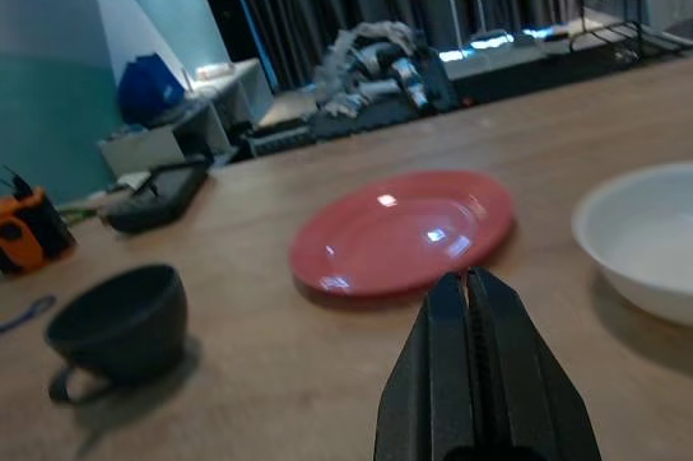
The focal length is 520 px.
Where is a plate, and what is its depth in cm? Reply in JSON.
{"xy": [389, 238], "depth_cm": 49.1}
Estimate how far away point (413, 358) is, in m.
0.079
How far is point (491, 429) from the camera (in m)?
0.070
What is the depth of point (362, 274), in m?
0.442
